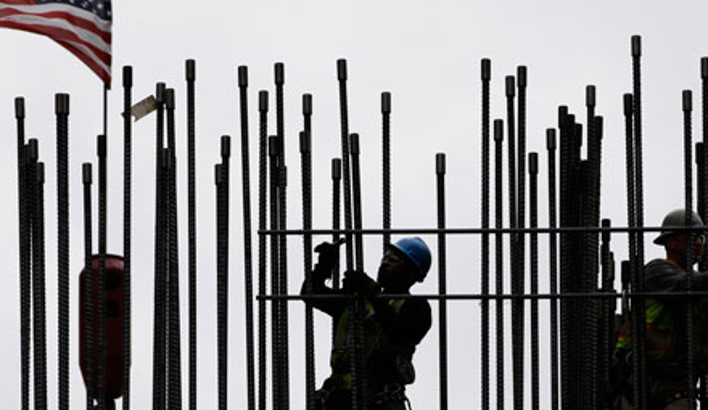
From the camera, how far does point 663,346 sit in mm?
31032

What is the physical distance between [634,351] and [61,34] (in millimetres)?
5135

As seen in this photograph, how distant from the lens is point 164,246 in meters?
29.9

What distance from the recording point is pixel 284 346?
1168 inches

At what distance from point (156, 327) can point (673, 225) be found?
418 centimetres

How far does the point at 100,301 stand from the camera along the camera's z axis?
29.7 metres

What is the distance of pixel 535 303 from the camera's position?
29954 millimetres

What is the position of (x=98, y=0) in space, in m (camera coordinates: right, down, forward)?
(-1.96, -1.57, 31.31)

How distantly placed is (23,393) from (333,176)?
9.09 feet

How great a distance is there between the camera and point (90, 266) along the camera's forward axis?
2991 cm

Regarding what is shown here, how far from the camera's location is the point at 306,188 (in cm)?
2994

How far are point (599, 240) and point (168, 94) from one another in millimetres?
3408

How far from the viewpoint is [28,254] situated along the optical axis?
98.6 feet

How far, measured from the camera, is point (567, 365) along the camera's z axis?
98.8 feet

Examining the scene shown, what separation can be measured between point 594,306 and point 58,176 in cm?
407

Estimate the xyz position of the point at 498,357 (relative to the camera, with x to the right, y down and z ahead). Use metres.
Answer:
(1.04, 1.11, 29.52)

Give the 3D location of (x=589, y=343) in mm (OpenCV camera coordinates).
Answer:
(1741, 1022, 30110)

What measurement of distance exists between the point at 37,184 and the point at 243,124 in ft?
5.32
